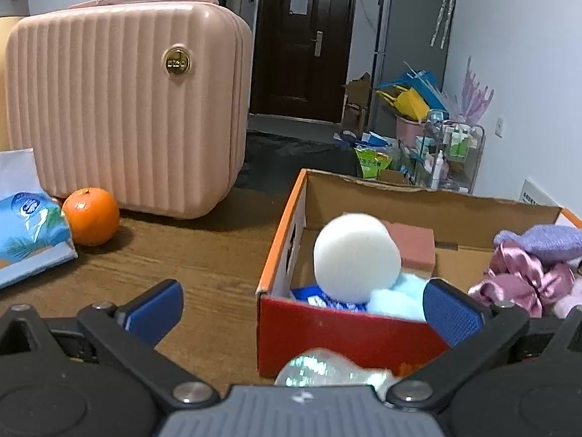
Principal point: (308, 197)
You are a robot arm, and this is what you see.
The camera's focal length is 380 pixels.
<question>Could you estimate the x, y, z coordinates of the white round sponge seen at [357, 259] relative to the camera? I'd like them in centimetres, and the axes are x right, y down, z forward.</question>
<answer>(3.7, 4.7, 25.5)</answer>
